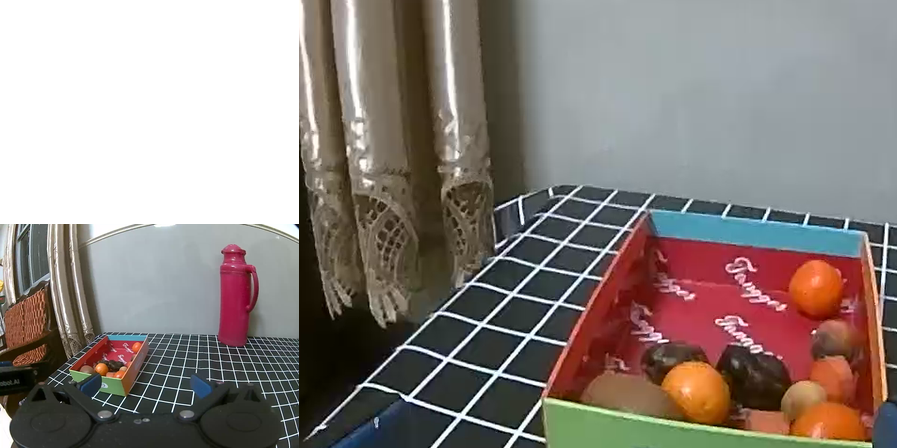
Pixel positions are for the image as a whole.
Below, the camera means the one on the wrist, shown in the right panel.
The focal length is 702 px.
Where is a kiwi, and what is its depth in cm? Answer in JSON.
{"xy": [625, 396], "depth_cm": 34.6}
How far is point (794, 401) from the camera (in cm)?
37.8
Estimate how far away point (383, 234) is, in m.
0.690
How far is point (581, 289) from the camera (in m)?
0.536
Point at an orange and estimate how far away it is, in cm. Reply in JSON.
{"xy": [693, 391], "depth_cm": 36.7}
